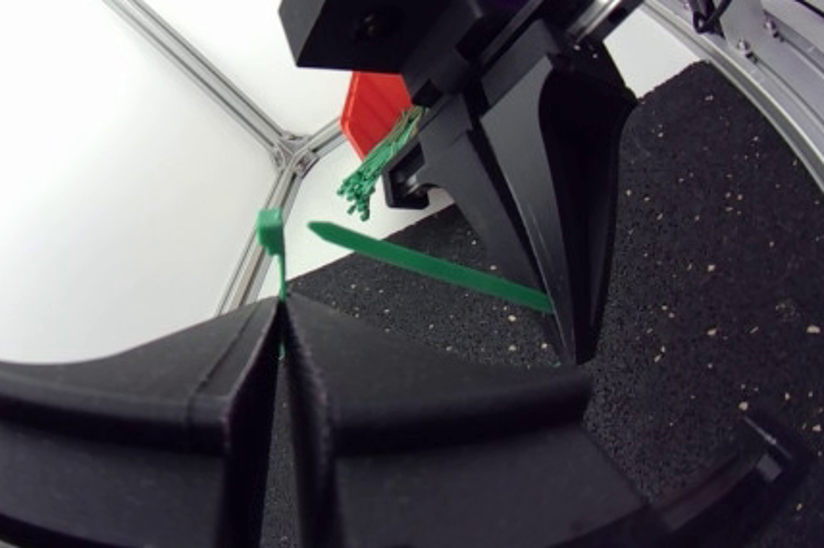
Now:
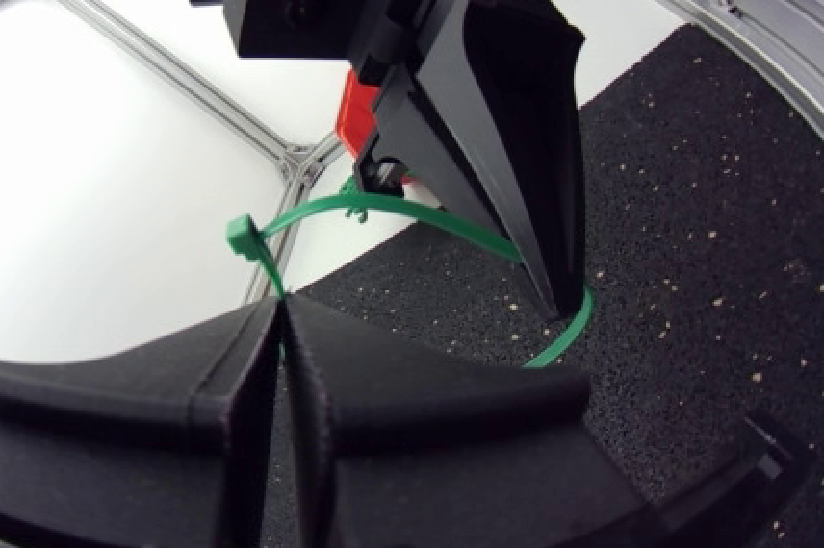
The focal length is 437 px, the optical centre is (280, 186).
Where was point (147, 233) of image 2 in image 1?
[137, 211]
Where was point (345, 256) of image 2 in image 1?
[338, 252]
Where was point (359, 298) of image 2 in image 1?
[351, 295]
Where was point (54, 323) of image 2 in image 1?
[38, 297]
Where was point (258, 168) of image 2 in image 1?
[253, 155]
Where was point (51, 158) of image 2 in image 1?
[45, 126]
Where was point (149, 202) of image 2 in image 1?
[141, 179]
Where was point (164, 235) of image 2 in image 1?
[154, 214]
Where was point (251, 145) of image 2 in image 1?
[246, 129]
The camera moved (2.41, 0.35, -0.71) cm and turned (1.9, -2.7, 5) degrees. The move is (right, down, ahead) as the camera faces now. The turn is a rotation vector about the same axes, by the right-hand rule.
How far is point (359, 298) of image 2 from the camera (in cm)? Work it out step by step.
Match in image 1: (351, 295)
Lens distortion: small
Corrected for the turn = (351, 295) rotated by (-1.9, 2.7, -5) degrees = (383, 304)
Disparity in x = 383 - 359 = 24 px
Pixels from centre = 383 - 280 = 103 px
Depth = (focal length × move right - pixels from centre × move ahead) / disparity = (437 × 2.41 - 103 × (-0.71)) / 24 = (1053.17 - (-73.13)) / 24 = 1126.3 / 24 = 46.9 cm
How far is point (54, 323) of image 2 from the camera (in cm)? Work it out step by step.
Match in image 1: (38, 297)
Lens distortion: too large to triangulate
Depth by eye ≈ 50.5 cm
